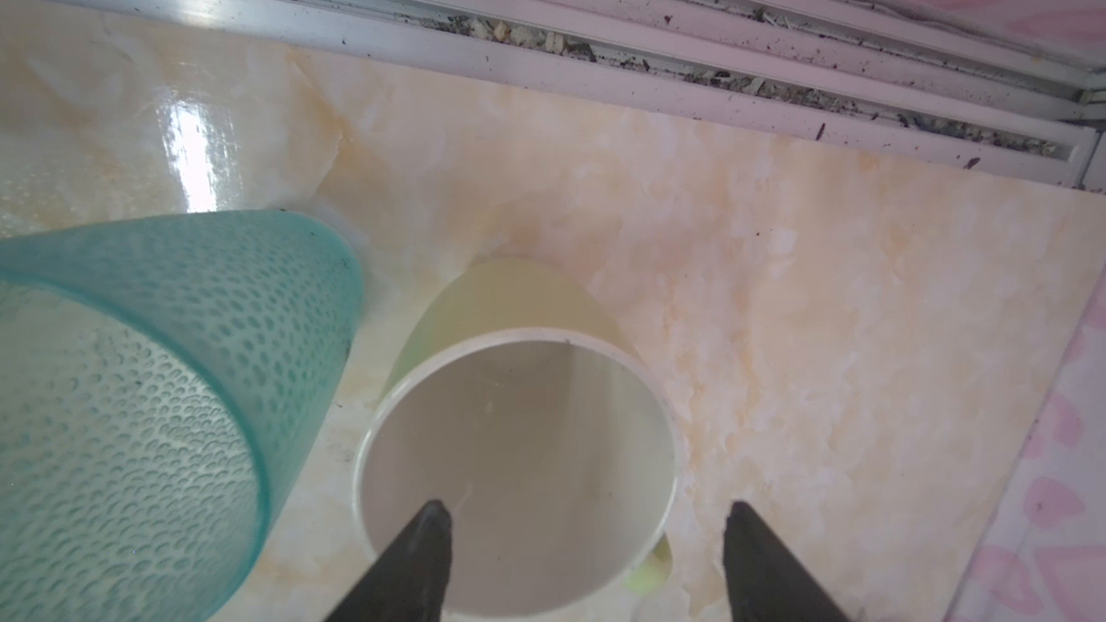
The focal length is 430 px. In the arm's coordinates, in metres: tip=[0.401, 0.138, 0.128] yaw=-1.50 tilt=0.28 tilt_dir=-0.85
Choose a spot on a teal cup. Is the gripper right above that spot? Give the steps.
Teal cup: at (146, 395)
Spot straight below the gripper: (521, 318)
Gap right in the picture ≈ -0.124 m
Gap up in the picture ≈ 0.002 m
Picture right, in the arm's axes = (cos(yaw), sin(yaw)) = (cos(-1.50), sin(-1.50)) = (0.071, -0.997)
Picture up, in the arm's axes = (-sin(yaw), cos(yaw)) = (0.997, 0.071)
Move = gap right × picture right + gap up × picture up = -0.124 × (0.071, -0.997) + 0.002 × (0.997, 0.071) = (-0.007, 0.124) m
Goal = tip + move = (0.401, 0.138) + (-0.007, 0.124) = (0.394, 0.262) m
Length of the move = √((-0.007)² + 0.124²) = 0.124 m
Lined up (within 0.02 m)? 0.124 ≥ 0.02, so no
